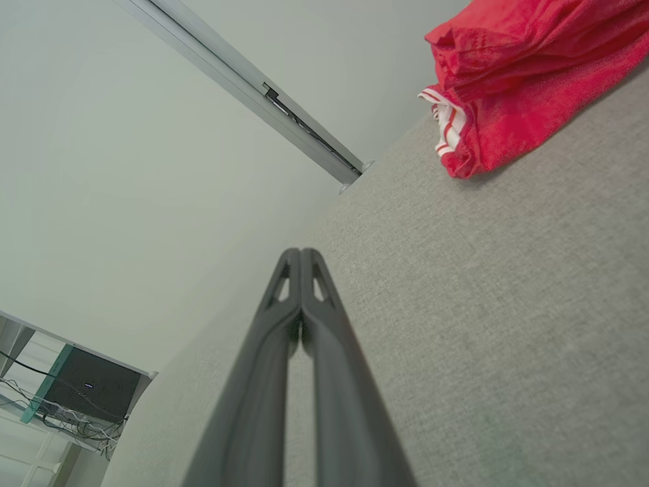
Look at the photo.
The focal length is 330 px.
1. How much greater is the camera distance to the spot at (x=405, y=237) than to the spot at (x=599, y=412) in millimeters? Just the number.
138
